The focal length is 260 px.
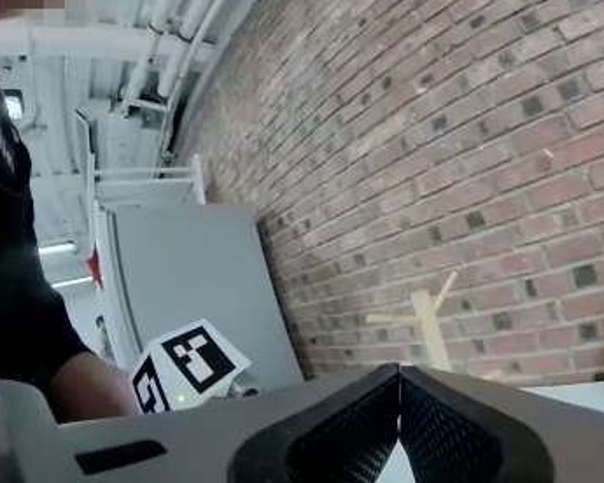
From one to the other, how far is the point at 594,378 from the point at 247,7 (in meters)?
2.04

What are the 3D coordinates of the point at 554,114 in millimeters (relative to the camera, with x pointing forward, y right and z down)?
(308, 440, -246)

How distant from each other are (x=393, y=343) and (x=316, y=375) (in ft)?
1.61

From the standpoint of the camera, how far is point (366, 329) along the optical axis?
2.578ft

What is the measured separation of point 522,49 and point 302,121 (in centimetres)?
71.3

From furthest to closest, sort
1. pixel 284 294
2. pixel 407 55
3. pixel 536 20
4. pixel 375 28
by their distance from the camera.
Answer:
pixel 284 294 > pixel 375 28 > pixel 407 55 > pixel 536 20

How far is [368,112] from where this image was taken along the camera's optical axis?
0.67 m

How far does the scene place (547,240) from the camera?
0.35 metres

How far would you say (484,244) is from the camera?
1.518 feet

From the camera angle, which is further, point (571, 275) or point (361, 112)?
point (361, 112)

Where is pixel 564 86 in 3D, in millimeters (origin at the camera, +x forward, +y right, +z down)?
(281, 451, -300)

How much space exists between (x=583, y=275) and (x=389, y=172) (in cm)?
50.8

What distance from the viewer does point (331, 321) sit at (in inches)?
36.02

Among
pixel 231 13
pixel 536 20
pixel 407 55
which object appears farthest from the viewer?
pixel 231 13

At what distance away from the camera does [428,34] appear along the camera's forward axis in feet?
1.61

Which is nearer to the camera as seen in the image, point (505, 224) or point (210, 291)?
point (505, 224)

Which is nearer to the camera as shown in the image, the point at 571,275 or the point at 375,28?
the point at 571,275

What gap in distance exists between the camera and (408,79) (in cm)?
55.6

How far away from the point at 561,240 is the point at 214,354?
0.56m

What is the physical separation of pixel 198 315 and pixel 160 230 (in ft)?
0.98

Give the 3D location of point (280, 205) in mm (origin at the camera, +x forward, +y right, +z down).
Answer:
(1068, -84, -138)

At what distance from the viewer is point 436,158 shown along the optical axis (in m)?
0.53

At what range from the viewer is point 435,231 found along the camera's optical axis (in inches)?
21.90
